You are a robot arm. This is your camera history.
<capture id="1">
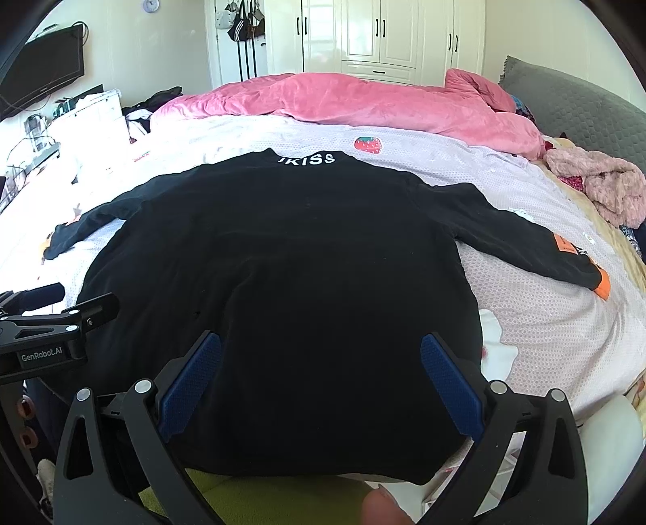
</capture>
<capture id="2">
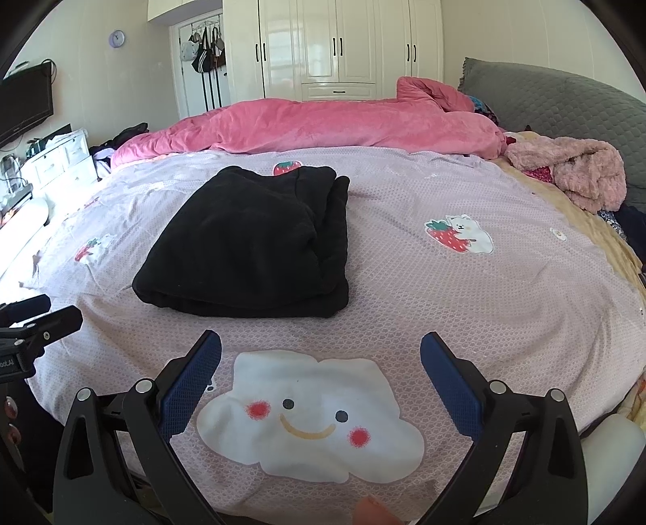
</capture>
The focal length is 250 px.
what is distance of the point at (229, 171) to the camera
about 33.7 cm

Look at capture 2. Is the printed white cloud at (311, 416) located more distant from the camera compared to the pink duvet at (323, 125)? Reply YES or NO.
NO

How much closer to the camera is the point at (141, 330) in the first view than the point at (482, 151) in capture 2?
38.5 cm

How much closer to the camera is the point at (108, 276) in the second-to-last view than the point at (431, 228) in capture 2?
9.0 cm

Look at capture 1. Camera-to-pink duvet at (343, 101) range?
about 53.0 cm

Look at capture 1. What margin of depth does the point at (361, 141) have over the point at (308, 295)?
about 26.2 cm

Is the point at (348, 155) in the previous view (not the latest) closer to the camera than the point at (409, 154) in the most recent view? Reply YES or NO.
YES

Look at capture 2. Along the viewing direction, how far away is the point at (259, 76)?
about 203.4 cm

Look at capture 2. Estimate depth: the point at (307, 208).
about 23.6 cm

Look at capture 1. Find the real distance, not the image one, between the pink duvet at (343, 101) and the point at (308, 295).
about 55.5 cm

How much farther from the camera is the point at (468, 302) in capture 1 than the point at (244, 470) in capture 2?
7.7 cm

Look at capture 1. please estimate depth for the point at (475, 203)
about 30.4 cm

